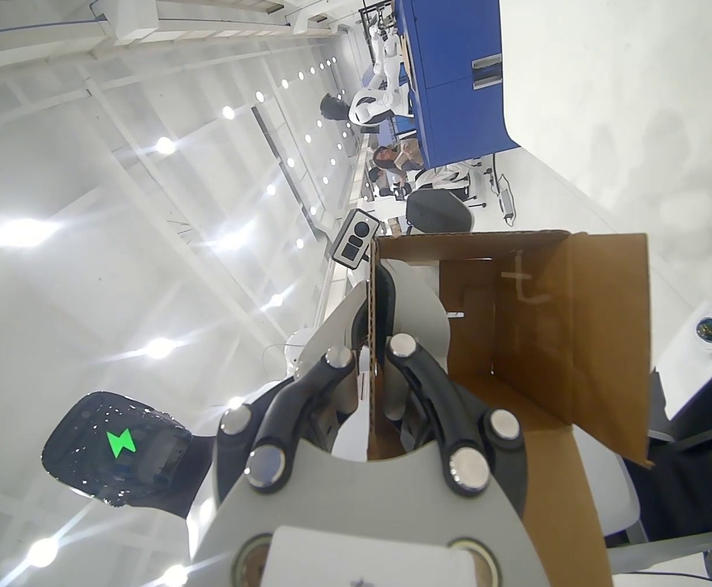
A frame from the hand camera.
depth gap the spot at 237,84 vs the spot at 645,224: 480.2 cm
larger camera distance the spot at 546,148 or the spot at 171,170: the spot at 171,170
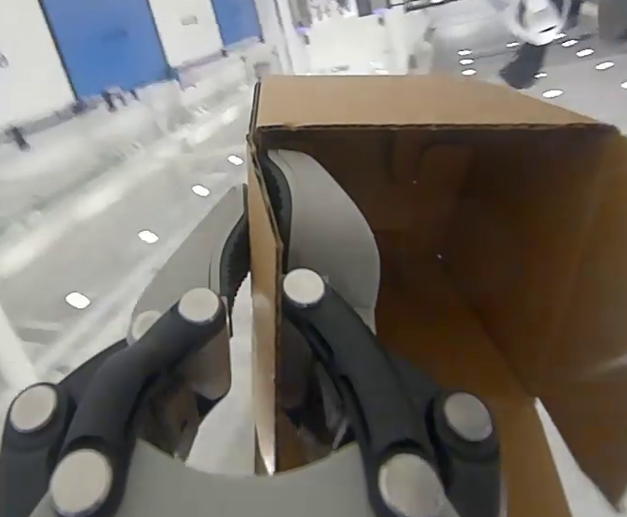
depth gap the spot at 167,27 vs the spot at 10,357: 90.7 cm
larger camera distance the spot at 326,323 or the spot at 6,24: the spot at 6,24
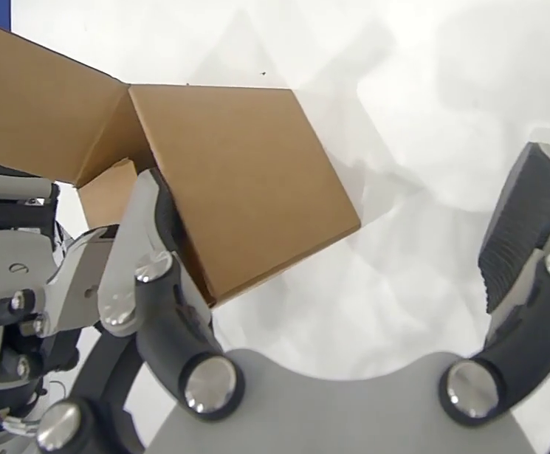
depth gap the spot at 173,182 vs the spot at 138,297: 3.0 cm
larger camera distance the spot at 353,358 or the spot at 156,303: the spot at 353,358
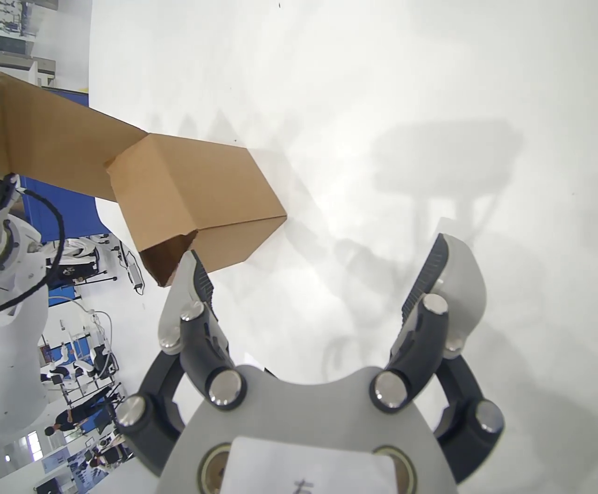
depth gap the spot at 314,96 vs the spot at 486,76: 5.4 cm
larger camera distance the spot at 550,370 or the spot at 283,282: the spot at 283,282
